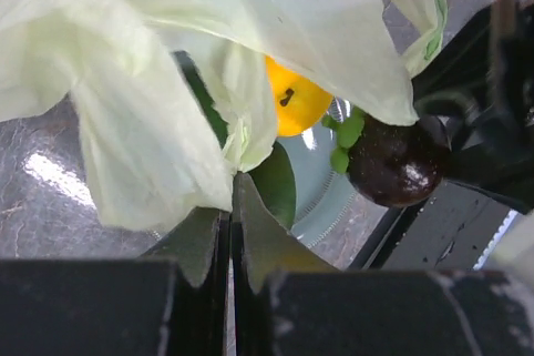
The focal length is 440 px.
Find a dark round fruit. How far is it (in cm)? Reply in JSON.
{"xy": [399, 162], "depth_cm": 25.0}
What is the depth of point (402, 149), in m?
0.249
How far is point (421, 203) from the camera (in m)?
0.464
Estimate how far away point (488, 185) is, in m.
0.225
